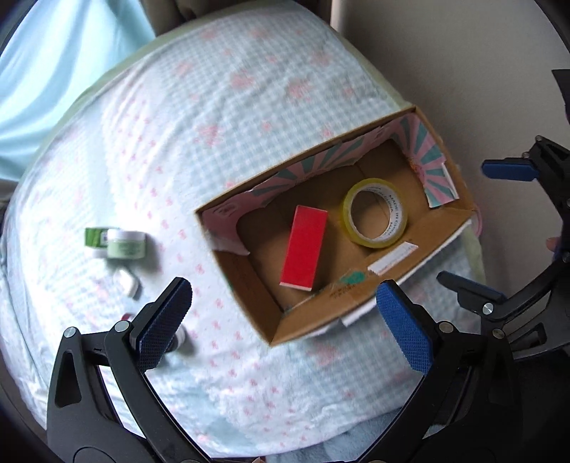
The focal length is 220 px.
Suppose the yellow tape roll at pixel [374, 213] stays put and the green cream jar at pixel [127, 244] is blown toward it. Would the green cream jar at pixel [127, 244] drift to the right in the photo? yes
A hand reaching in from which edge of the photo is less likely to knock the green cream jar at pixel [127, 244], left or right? right
